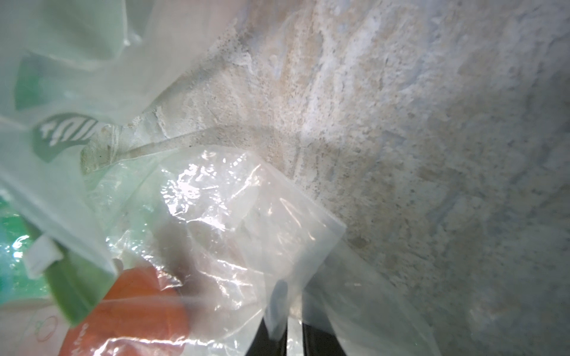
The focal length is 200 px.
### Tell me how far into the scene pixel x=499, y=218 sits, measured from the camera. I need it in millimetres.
66 mm

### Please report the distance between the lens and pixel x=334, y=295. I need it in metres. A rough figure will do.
0.09 m

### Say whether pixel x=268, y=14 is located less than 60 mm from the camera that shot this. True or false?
false

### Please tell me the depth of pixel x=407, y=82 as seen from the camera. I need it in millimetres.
76 mm

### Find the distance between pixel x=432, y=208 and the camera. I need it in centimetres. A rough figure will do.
7 cm

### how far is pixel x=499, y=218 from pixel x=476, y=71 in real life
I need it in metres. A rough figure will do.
0.05 m

